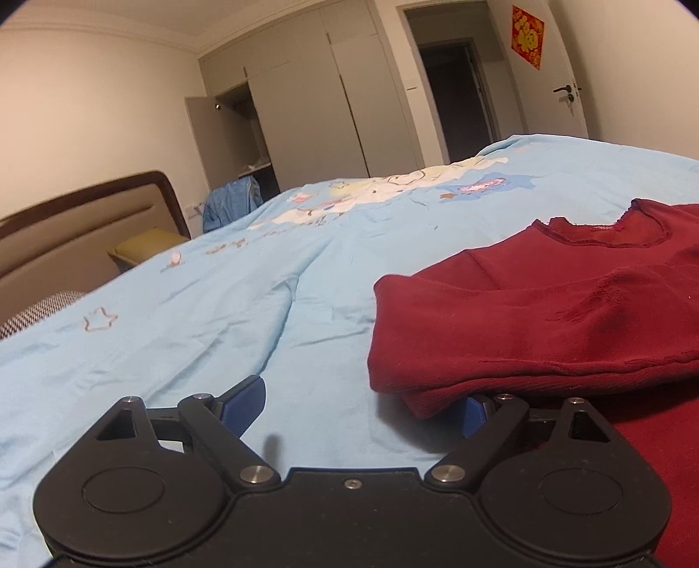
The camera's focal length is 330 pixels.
<question>how far is the blue garment at (230, 202) from the yellow pillow at (144, 246) in real life
Report lengths in feet. Number only.</question>
<answer>3.8</answer>
<question>Give me the range from the camera to the yellow pillow at (144, 246). Report lengths in feet. Number only.</question>
<answer>4.6</answer>
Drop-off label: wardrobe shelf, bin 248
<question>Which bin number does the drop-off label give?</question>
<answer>Bin 248</answer>
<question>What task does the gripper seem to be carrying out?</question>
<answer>Folding a garment</answer>
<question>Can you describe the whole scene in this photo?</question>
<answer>A black gripper with two blue-tipped jaws is working over a bed in a bedroom, with a dark red garment at one of its jaws. The bed has a light blue cover with cartoon-like designs and a brown headboard. Behind it are tall built-in cabinets with one door open, and an open white door with a red and gold decoration on it.</answer>
<question>Need the farther of the surface at (574, 395) and the blue garment at (230, 202) from the camera.</question>
<answer>blue garment at (230, 202)</answer>
<question>Is the surface at (88, 300) or the surface at (557, 88) the nearer one?</question>
<answer>surface at (88, 300)</answer>
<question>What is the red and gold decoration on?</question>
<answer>The red and gold decoration is on the open white door.</answer>
